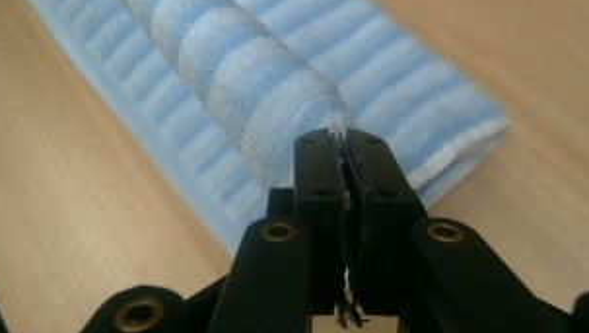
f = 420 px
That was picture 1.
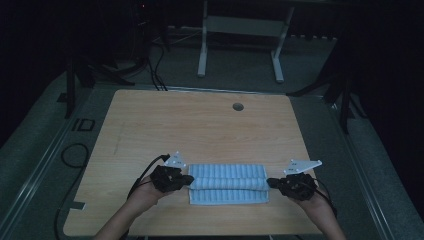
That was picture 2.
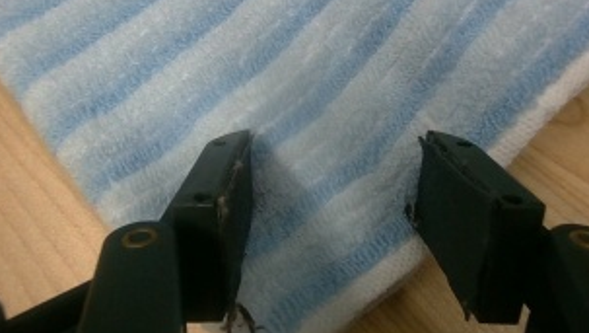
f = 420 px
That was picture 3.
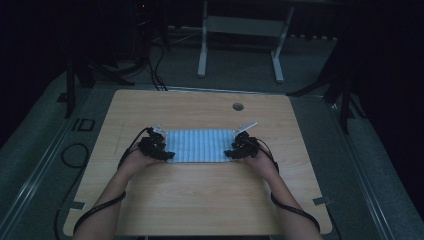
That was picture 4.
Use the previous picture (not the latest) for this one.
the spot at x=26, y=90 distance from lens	103 mm
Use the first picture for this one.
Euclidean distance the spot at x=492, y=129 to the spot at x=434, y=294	141 mm
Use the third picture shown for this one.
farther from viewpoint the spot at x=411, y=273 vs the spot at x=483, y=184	the spot at x=411, y=273
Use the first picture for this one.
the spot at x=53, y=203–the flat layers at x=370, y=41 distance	175 mm
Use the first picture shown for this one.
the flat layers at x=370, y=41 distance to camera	219 mm
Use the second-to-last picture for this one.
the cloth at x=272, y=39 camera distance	108 mm
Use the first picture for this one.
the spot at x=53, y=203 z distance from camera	199 mm
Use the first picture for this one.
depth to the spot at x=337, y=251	82 mm
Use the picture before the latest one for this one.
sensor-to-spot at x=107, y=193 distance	96 mm
